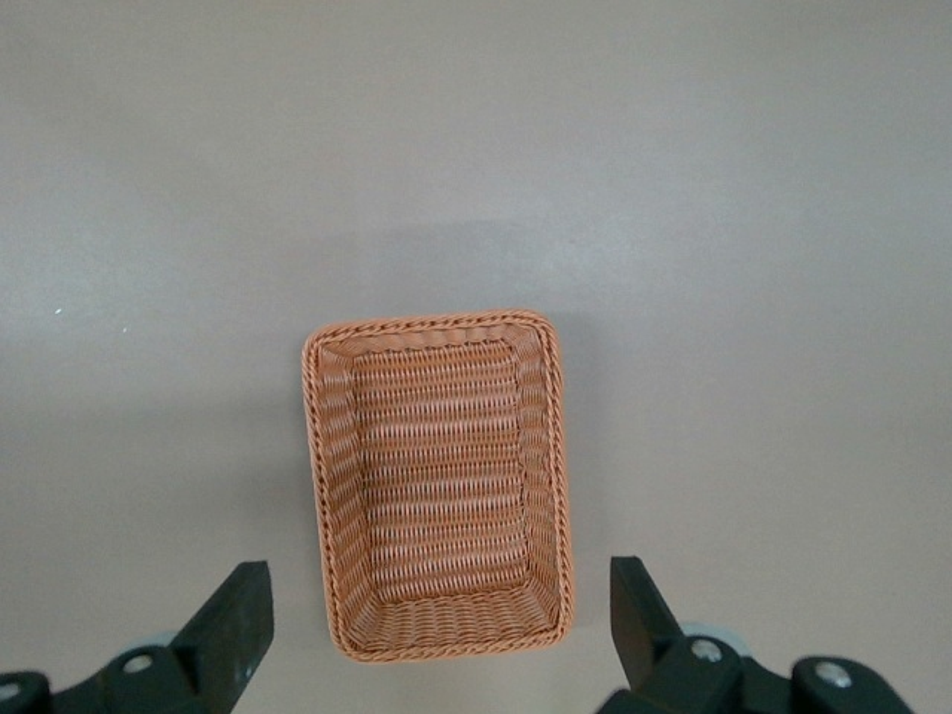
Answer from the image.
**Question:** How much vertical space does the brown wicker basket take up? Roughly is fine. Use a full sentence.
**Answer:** As it sits, the brown wicker basket is 6 centimeters tall.

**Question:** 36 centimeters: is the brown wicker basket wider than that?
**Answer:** no

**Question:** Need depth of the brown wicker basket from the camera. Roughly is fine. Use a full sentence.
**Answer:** In this image, the depth of the brown wicker basket is roughly 61 centimeters.

